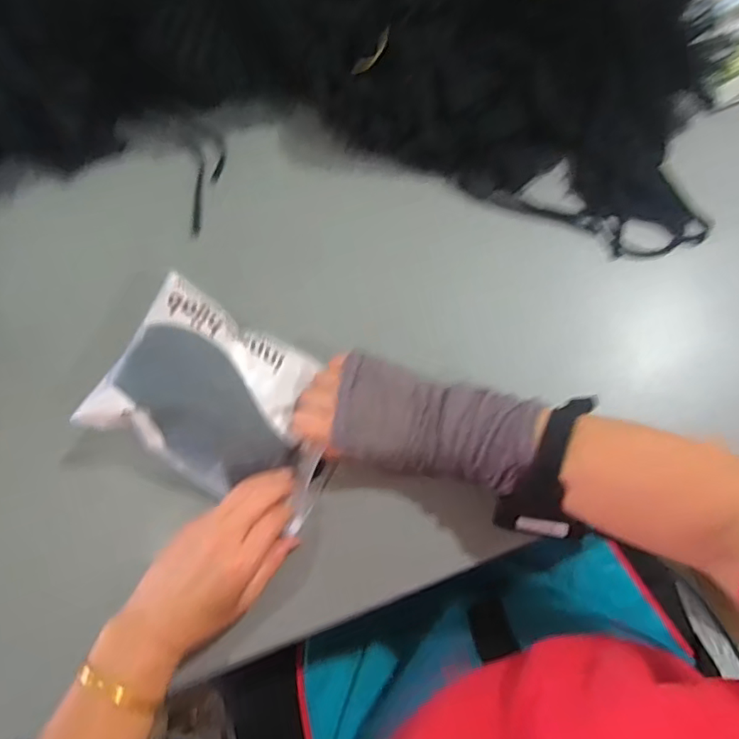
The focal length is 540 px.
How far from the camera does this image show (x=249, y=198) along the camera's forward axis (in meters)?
0.599

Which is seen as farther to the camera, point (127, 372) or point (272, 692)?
point (272, 692)

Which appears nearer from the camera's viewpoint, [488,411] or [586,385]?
[488,411]

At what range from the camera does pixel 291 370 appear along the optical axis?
49.5cm

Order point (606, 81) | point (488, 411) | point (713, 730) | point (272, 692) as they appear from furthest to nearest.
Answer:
point (272, 692)
point (606, 81)
point (488, 411)
point (713, 730)

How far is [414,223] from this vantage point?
0.567 m

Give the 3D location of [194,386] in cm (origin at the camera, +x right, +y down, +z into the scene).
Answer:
(-14.7, 1.4, 45.9)

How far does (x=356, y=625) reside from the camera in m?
0.587

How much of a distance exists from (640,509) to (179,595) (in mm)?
328

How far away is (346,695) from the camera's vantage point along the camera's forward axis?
0.535 metres

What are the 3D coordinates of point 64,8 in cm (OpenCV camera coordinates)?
(-30.3, -35.9, 54.1)

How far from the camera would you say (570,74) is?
1.802 ft

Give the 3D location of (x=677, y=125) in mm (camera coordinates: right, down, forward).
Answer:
(341, -270, 595)

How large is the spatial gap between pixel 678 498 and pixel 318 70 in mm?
514

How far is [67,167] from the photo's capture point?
2.058 ft

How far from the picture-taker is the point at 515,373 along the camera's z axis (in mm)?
578

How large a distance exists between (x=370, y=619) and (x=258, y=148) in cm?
53.2

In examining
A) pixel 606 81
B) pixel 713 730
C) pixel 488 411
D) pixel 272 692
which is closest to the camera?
pixel 713 730

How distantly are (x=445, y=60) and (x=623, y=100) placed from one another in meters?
0.185

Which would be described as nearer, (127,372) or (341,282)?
(127,372)

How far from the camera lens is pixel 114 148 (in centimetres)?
63.2

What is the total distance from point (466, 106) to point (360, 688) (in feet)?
1.965

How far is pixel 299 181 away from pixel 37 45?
28.8 centimetres
